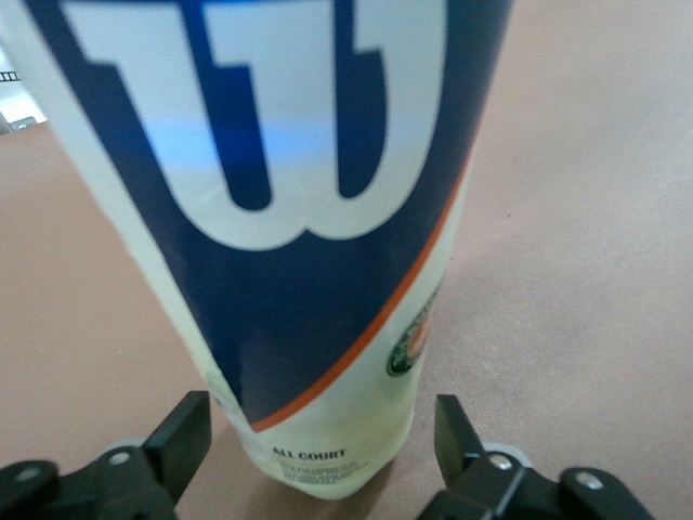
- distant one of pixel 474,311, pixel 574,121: pixel 574,121
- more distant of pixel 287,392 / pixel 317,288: pixel 287,392
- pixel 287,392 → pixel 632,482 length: 173 mm
